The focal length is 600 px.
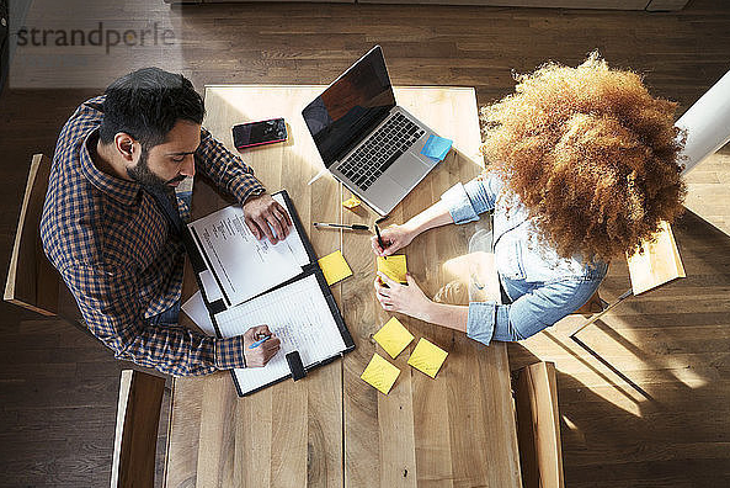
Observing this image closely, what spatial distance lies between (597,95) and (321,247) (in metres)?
0.81

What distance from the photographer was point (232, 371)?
59.5 inches

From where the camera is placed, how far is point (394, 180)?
1.79 meters

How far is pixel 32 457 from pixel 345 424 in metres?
1.43

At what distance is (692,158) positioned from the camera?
240cm

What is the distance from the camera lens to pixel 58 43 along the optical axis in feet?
10.0

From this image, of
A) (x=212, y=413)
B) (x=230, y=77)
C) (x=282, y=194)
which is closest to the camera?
(x=212, y=413)

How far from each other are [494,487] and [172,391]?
81 cm

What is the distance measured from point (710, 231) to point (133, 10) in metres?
3.01

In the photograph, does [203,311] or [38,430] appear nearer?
[203,311]

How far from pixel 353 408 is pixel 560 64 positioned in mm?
2239

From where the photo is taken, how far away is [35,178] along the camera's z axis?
161 centimetres

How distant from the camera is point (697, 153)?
7.70ft

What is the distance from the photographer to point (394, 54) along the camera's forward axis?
301cm

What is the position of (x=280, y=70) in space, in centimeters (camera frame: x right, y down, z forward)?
(-42, -85, 294)

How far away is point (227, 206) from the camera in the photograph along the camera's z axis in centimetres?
173

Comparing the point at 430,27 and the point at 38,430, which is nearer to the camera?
the point at 38,430

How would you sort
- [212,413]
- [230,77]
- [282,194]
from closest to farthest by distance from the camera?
[212,413], [282,194], [230,77]

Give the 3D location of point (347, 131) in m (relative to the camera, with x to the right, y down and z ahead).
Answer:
(-0.05, -0.34, 1.78)

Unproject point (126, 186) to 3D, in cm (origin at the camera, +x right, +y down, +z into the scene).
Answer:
(-58, -14, 146)

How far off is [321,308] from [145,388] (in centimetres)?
48

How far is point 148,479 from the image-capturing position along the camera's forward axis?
148 centimetres

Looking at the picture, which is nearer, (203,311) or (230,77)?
(203,311)
